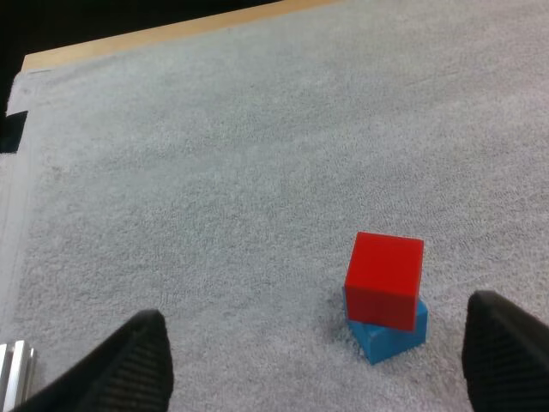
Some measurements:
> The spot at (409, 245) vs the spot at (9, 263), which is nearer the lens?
the spot at (409, 245)
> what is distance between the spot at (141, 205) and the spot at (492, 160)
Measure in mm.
about 229mm
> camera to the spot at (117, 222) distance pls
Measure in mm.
about 344mm
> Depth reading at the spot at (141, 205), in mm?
about 352mm
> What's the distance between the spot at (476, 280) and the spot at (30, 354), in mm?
about 242mm
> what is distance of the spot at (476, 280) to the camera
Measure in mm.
about 274mm
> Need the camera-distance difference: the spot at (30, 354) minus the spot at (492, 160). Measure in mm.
about -44mm
